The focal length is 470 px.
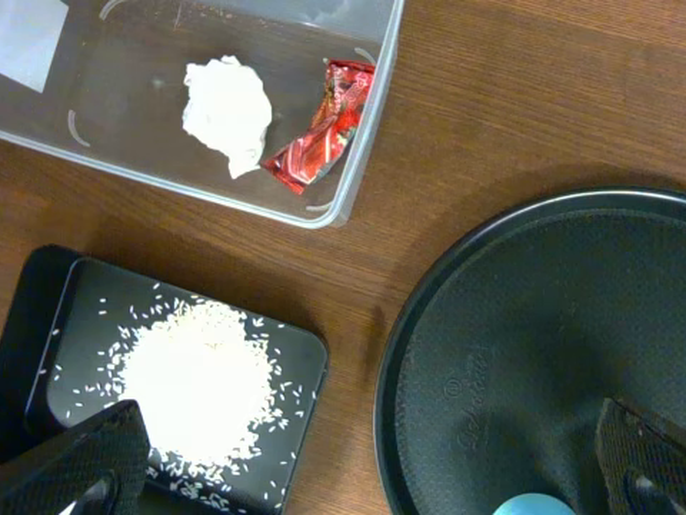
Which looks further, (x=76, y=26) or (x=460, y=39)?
(x=76, y=26)

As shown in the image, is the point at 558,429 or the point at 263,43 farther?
the point at 263,43

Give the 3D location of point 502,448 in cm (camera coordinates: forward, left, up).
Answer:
(36.0, -12.7, -15.2)

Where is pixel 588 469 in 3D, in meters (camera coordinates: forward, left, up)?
(0.347, -0.192, -0.166)

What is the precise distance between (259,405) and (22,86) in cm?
34.2

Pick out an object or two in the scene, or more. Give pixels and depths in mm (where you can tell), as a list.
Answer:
- black rectangular tray (33,299): 421 mm
- tissue ball (227,110): 396 mm
- clear tub (75,129)

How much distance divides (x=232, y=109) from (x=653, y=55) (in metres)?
0.352

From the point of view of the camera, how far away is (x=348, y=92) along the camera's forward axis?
37.4 centimetres

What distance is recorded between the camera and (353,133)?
0.365m

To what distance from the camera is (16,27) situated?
1.315ft

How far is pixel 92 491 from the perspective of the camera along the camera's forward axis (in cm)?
8.3

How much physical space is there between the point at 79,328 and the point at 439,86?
15.23 inches

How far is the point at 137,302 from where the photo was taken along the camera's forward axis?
0.426m

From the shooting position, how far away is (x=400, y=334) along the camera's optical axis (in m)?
0.369

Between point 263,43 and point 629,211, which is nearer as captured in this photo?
point 629,211

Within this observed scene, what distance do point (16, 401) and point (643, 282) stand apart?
542mm

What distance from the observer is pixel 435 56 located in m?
0.396

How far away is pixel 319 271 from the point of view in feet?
1.318
